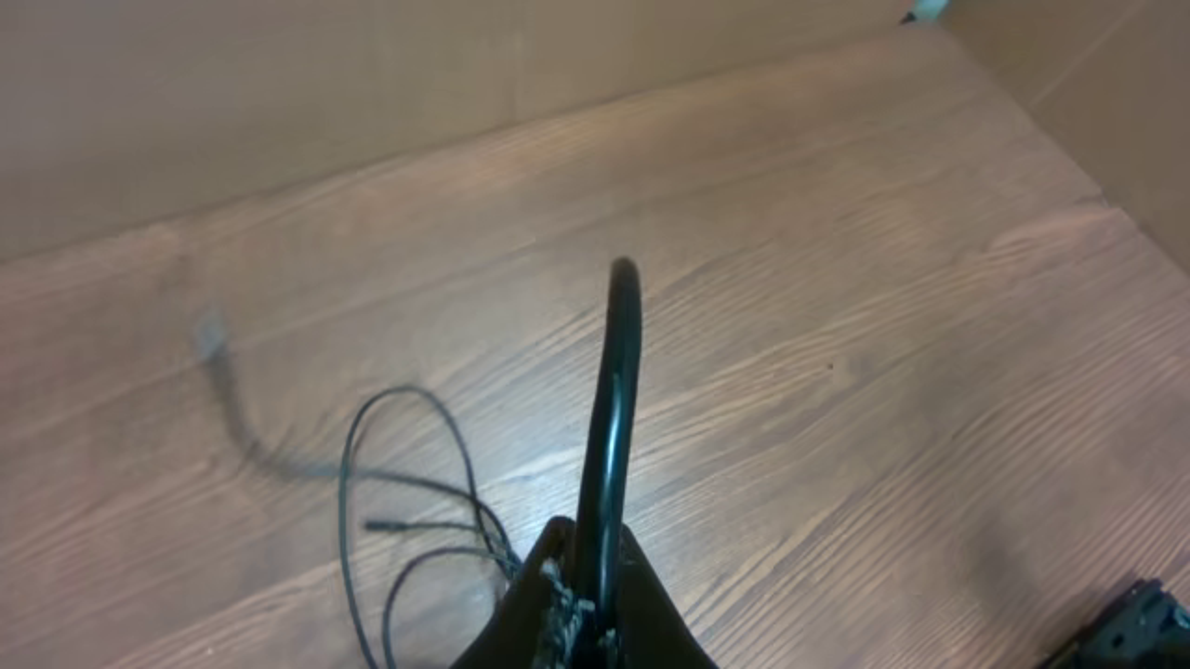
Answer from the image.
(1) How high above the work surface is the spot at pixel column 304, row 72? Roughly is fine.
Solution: It's 13cm up.
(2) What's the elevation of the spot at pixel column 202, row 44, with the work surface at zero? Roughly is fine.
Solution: Its height is 18cm.
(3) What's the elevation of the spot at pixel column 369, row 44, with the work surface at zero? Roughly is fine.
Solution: Its height is 15cm.
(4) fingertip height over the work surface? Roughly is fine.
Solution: The drop is 45cm.
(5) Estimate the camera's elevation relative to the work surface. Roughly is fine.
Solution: It's 55cm up.
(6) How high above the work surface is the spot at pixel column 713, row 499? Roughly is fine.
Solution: It's 0cm up.
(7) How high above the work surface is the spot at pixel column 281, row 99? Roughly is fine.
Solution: Its height is 11cm.
